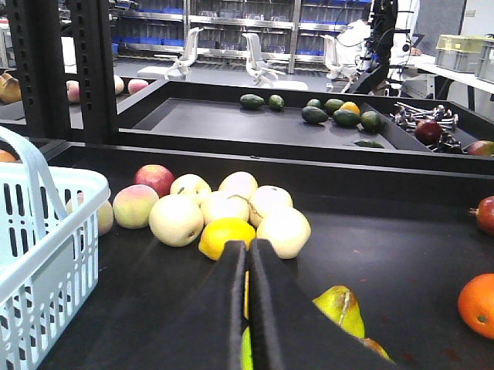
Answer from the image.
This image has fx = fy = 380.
Q1. So is the basket handle at (33, 159) left of the fingers, or right of them?
A1. left

Q2. What's the forward offset of the basket handle at (33, 159) from the fingertips along the tool axis, in cm?
A2. 21.5

